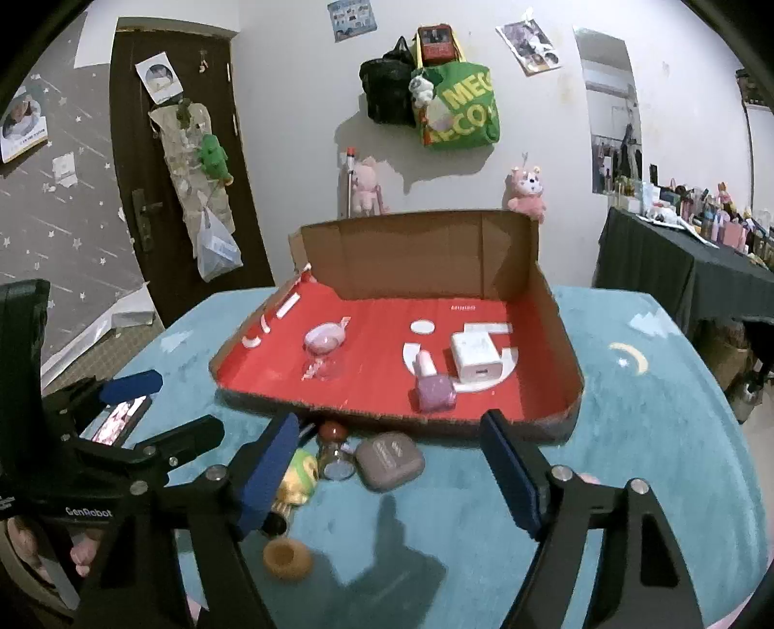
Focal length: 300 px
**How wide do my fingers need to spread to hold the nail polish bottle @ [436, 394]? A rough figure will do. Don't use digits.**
three centimetres

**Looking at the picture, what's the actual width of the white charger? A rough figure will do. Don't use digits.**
five centimetres

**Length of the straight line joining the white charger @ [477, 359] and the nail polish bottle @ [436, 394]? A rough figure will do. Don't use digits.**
six centimetres

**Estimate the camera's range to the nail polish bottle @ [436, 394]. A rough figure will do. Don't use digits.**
twenty-seven centimetres

